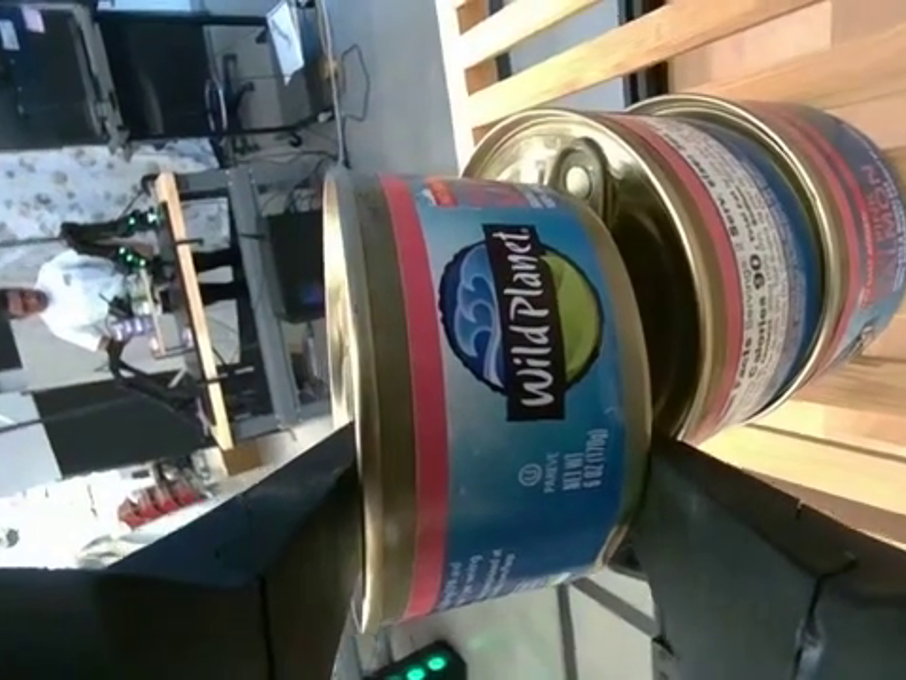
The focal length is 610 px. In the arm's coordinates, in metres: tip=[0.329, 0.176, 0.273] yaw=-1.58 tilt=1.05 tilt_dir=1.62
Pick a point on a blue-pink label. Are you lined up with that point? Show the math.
Blue-pink label: at (521, 454)
Spot straight below the gripper: (847, 336)
Gap right in the picture ≈ 0.019 m (measured parallel to the ground, though from here the point appears left of the landing spot)
Gap up in the picture ≈ 0.013 m (measured parallel to the ground, though from here the point appears below the landing spot)
Picture right, in the arm's axes = (cos(yaw), sin(yaw)) = (cos(-1.58), sin(-1.58)) = (-0.009, -1.000)
Picture up, in the arm's axes = (-sin(yaw), cos(yaw)) = (1.000, -0.009)
Move = gap right × picture right + gap up × picture up = 0.019 × (-0.009, -1.000) + 0.013 × (1.000, -0.009) = (0.013, -0.019) m
Goal = tip + move = (0.329, 0.176) + (0.013, -0.019) = (0.342, 0.157) m
Distance to move = √(0.013² + (-0.019)²) = 0.023 m
Lined up (within 0.02 m)? 0.023 ≥ 0.02, so no
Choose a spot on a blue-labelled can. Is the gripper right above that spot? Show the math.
Blue-labelled can: at (487, 361)
Spot straight below the gripper: (847, 336)
Gap right in the picture ≈ 0.014 m (measured parallel to the ground, though from here the point appears left of the landing spot)
Gap up in the picture ≈ 0.026 m (measured parallel to the ground, though from here the point appears below the landing spot)
Picture right, in the arm's axes = (cos(yaw), sin(yaw)) = (cos(-1.58), sin(-1.58)) = (-0.009, -1.000)
Picture up, in the arm's axes = (-sin(yaw), cos(yaw)) = (1.000, -0.009)
Move = gap right × picture right + gap up × picture up = 0.014 × (-0.009, -1.000) + 0.026 × (1.000, -0.009) = (0.026, -0.014) m
Goal = tip + move = (0.329, 0.176) + (0.026, -0.014) = (0.355, 0.162) m
Distance to move = √(0.026² + (-0.014)²) = 0.030 m
Lined up (within 0.02 m)? 0.030 ≥ 0.02, so no
